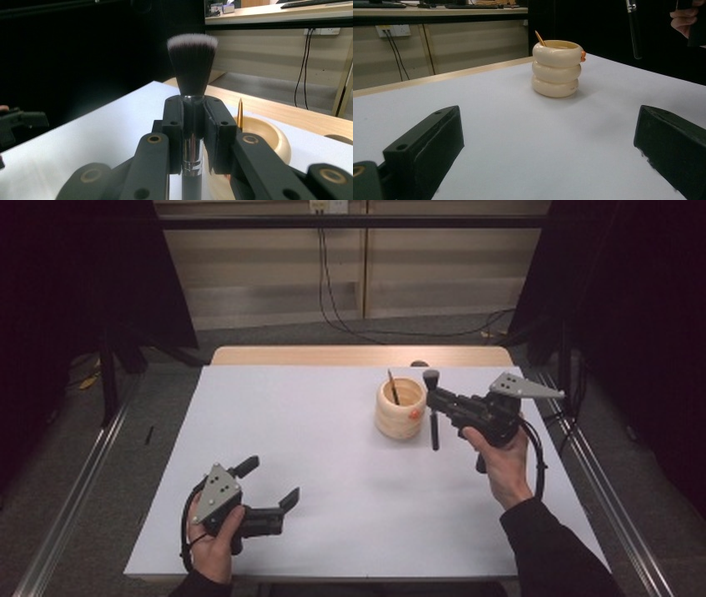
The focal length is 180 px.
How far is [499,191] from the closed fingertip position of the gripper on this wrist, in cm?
12.4

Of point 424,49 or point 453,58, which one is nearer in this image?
point 424,49

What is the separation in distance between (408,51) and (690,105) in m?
1.559

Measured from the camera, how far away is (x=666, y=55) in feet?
2.861

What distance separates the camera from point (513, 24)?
1.793 m

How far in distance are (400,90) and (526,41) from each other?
1.738 meters

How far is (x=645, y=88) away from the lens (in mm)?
429

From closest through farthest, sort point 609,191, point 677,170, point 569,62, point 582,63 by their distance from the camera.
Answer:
point 677,170
point 609,191
point 569,62
point 582,63

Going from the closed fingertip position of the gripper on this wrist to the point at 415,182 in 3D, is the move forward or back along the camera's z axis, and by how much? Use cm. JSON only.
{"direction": "back", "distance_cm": 5.7}

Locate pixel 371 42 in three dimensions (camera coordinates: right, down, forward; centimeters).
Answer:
(-100.2, -36.4, 113.9)

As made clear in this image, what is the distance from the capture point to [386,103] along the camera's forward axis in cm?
32.6

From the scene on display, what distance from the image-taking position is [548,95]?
0.368m

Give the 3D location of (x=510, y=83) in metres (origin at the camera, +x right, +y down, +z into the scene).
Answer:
(-0.044, -0.039, 0.426)

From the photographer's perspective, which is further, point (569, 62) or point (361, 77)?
point (361, 77)

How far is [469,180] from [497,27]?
1.697 meters

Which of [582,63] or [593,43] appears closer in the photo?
[582,63]

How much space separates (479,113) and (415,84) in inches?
9.81

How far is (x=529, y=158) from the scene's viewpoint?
23.0 cm

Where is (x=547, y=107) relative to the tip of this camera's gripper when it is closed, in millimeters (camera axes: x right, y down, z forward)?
(24, 7, 226)

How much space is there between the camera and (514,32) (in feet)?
6.014

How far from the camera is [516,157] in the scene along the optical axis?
0.758 feet

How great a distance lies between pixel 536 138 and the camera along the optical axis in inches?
10.38

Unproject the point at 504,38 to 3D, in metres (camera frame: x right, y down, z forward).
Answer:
(-0.253, -0.608, 1.783)

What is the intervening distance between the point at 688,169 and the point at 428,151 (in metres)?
0.095

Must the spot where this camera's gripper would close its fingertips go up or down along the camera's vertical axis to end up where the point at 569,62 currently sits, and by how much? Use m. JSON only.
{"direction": "up", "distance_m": 0.076}

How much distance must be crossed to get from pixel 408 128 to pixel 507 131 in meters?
0.150

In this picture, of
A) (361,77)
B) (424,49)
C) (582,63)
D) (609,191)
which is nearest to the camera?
(609,191)
